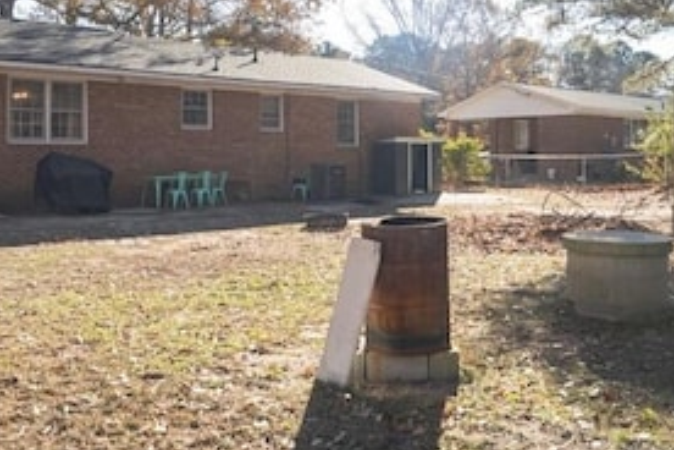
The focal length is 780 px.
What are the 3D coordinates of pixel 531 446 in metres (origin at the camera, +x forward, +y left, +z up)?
(4.21, -1.02, -1.14)

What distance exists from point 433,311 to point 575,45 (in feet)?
48.6

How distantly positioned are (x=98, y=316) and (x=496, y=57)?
40.1 meters

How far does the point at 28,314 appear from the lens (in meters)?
6.95

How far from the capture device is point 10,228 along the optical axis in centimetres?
1271

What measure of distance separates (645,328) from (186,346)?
363 centimetres

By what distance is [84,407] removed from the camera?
15.5 feet

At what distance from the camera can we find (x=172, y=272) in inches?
355

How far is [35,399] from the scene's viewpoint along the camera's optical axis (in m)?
4.85

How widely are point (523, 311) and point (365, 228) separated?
2.70 meters

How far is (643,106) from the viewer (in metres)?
35.3

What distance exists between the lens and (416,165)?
20.8 meters

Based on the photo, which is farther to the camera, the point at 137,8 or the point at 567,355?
the point at 137,8

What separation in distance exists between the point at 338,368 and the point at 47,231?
28.6ft

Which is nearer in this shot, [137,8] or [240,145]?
[240,145]

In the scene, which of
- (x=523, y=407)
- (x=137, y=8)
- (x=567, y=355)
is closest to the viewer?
(x=523, y=407)

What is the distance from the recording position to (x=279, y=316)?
6.89 meters

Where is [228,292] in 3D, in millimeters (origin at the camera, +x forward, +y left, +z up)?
(7902, 1068, -634)

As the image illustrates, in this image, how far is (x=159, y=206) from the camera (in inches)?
653

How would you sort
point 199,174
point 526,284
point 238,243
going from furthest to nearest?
point 199,174 > point 238,243 > point 526,284

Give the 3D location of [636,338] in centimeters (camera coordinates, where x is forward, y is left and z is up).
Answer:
(613, -234, -87)

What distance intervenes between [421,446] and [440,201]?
15637 mm

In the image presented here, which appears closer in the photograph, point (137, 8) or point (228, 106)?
point (228, 106)
